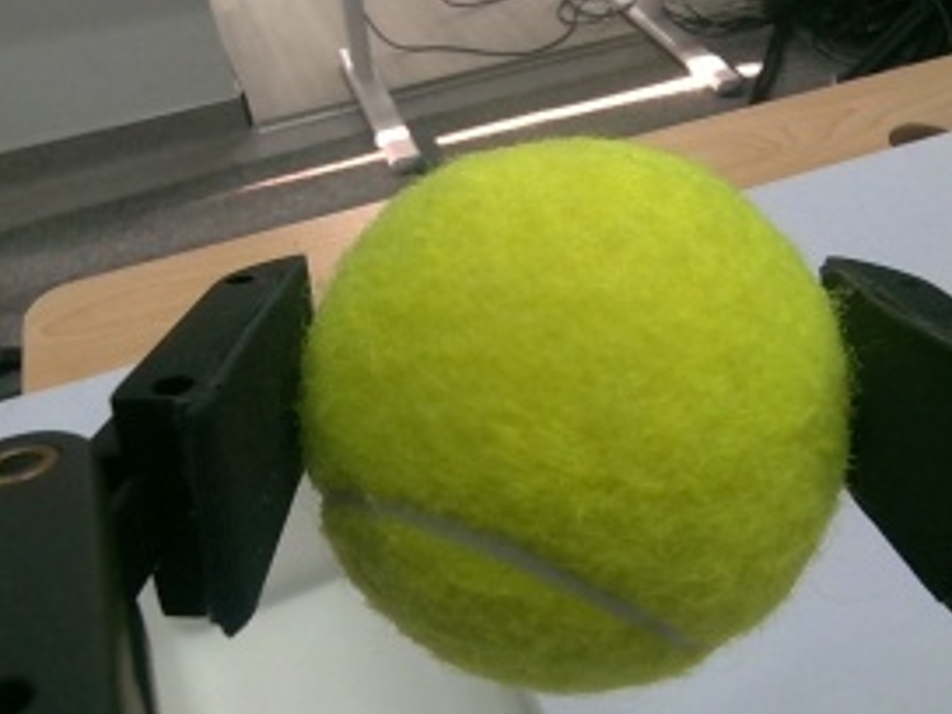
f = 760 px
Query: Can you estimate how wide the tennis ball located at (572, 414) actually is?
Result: approximately 67 millimetres
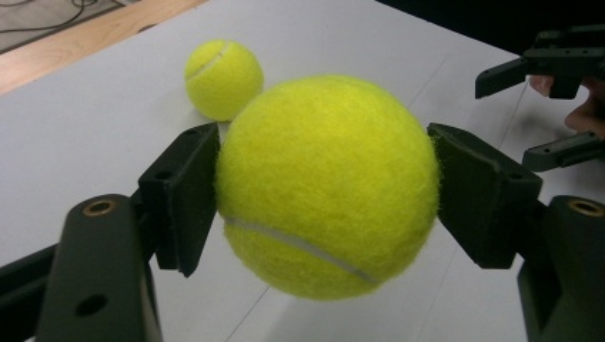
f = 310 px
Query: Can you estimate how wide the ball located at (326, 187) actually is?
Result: approximately 67 millimetres
